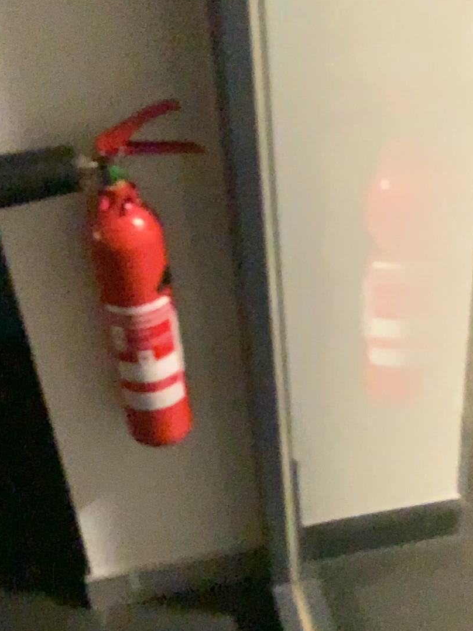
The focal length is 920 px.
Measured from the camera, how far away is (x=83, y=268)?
1.27 m

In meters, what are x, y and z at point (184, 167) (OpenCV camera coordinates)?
(-0.07, -0.20, 1.25)

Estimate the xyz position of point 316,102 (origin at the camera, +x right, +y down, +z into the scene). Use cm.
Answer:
(11, -29, 125)

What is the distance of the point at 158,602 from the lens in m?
1.70

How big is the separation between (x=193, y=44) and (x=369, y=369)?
620mm

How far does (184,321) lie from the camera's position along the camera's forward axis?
139 centimetres

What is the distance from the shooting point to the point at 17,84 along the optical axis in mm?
1147

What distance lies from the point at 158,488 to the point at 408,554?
1.77ft

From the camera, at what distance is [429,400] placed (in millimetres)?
1603

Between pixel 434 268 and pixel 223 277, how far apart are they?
0.34 meters

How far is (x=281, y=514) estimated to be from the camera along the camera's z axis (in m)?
1.52

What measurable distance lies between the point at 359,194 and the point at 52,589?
0.96 m

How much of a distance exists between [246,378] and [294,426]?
0.11m

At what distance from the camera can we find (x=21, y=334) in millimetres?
1461

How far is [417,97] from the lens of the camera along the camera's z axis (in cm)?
128

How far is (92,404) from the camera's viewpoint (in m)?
1.45

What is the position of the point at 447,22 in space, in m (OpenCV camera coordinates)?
(0.28, -0.39, 1.21)
